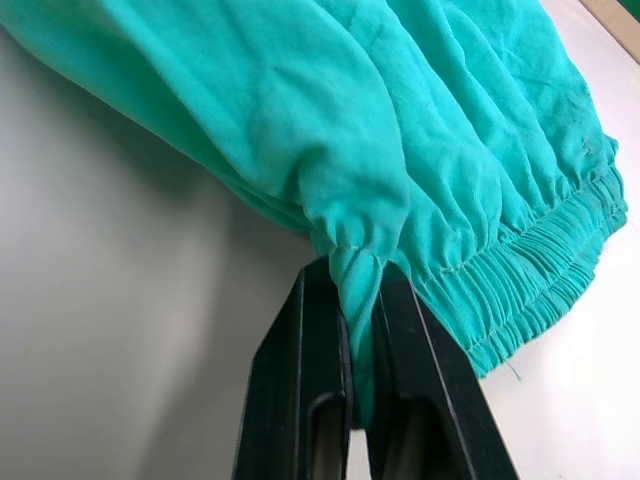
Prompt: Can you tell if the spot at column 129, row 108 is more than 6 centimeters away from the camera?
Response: yep

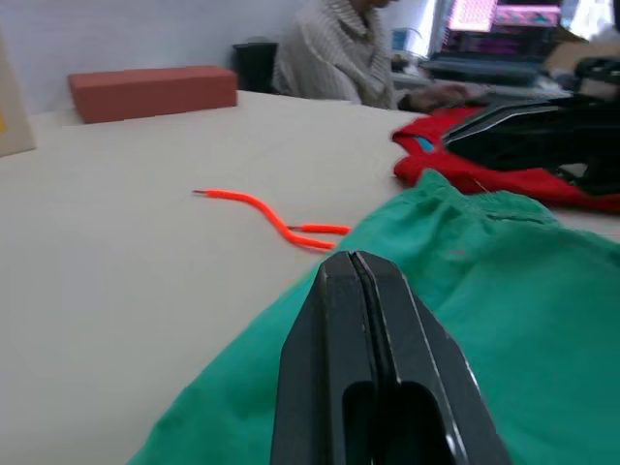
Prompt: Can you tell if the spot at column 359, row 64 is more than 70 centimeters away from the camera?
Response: yep

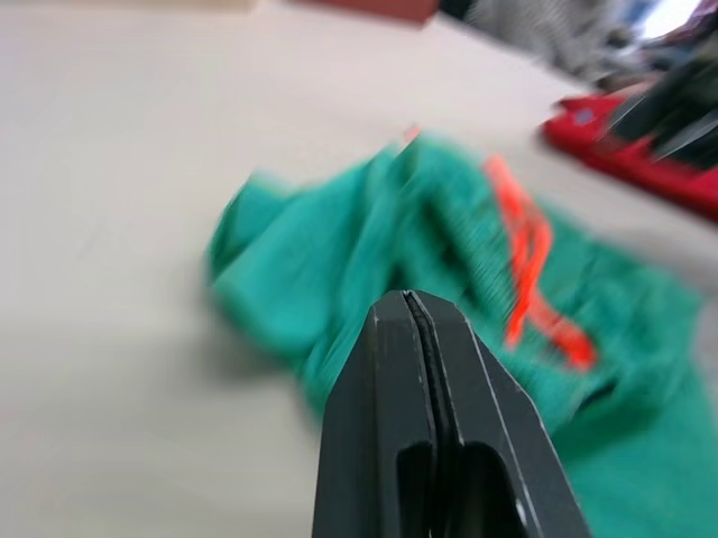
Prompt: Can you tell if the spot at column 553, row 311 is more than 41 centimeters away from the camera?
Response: nope

